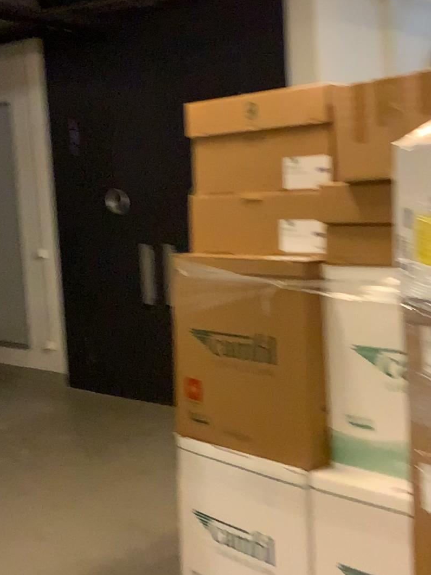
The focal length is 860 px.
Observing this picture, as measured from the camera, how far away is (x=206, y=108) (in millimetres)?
2845

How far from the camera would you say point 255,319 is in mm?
2649

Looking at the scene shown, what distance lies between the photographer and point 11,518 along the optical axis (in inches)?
169

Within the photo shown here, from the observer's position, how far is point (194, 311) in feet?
9.31

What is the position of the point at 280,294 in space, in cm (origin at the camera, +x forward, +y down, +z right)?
(257, 2, 19)

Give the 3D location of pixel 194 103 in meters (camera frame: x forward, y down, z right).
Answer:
(2.88, -0.62, -0.07)

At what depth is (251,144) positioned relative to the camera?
274cm

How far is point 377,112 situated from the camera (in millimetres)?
2232

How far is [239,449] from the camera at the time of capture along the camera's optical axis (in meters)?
2.76

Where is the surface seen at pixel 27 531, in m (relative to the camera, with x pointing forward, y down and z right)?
(4.13, 1.15, -0.89)

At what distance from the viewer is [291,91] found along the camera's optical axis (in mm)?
2613

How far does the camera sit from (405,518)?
2205mm
